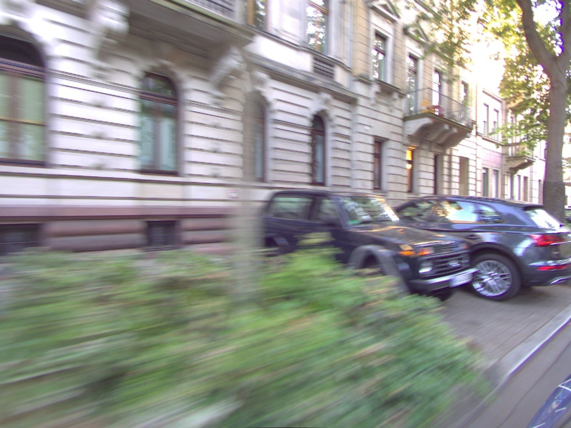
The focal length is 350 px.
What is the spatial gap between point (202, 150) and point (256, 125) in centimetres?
608

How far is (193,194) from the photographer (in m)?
8.15

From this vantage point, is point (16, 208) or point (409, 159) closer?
point (16, 208)

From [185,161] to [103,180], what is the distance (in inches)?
72.1

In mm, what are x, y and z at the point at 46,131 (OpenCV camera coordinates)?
(-4436, -1483, 6569)

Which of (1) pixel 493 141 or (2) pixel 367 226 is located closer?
(2) pixel 367 226

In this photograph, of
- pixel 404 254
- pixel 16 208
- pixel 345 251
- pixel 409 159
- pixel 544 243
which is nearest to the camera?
pixel 404 254

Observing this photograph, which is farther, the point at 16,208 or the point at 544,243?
the point at 16,208

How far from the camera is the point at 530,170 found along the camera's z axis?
83.4 ft

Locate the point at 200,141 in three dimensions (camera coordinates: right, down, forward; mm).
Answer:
(-1975, -1628, 8241)

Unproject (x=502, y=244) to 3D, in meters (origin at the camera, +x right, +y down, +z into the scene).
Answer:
(3.45, 0.47, 5.63)

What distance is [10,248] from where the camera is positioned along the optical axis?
6.15 m

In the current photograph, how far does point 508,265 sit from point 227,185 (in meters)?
6.09

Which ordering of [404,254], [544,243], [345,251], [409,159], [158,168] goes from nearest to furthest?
[404,254], [345,251], [544,243], [158,168], [409,159]

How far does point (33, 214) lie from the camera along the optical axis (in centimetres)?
615

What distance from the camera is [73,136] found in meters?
6.55

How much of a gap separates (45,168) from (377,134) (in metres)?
10.3

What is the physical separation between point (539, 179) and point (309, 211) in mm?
27864

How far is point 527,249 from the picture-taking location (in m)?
5.40

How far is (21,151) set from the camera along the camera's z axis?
6513 mm

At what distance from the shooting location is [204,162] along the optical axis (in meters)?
8.36

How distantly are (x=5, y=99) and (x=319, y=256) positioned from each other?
6125mm

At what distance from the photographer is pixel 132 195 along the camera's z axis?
7.25 metres
